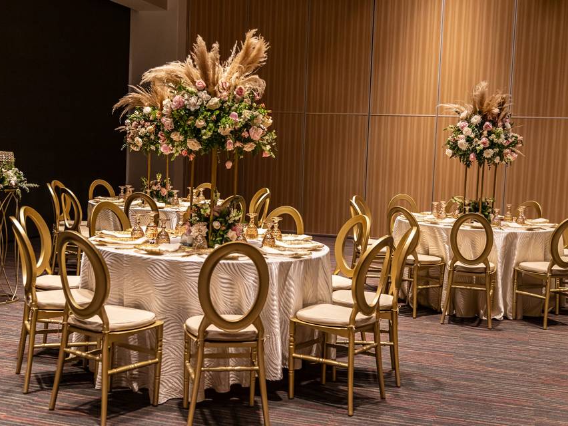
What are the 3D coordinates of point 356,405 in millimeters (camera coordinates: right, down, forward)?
(415, 1099, 3865)

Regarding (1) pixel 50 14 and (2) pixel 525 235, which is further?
(1) pixel 50 14

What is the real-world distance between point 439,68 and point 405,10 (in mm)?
1068

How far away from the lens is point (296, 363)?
4.21 m

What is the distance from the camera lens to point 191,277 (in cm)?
369

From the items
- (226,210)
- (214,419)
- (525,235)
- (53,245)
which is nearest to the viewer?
(214,419)

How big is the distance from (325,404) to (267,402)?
51 cm

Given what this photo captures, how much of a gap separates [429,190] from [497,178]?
1030 mm

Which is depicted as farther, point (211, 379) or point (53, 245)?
point (53, 245)

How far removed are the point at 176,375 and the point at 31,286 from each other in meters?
0.97

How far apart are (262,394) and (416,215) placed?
14.2 feet

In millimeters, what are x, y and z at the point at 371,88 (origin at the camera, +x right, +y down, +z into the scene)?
(1411, -2005, 10862)

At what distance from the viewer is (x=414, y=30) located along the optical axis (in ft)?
34.7

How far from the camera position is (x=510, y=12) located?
1008 cm

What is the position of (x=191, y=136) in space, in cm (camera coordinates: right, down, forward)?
(-53, -43, 384)

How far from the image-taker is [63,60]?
10481mm

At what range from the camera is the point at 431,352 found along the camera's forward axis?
500 cm

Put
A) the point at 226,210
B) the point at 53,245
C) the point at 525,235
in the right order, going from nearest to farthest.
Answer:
the point at 226,210, the point at 525,235, the point at 53,245

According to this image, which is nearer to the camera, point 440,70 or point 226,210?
point 226,210

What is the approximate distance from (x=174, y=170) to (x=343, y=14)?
401cm

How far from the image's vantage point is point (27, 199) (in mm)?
9827

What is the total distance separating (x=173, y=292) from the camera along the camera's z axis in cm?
372

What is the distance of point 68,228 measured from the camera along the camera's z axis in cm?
683
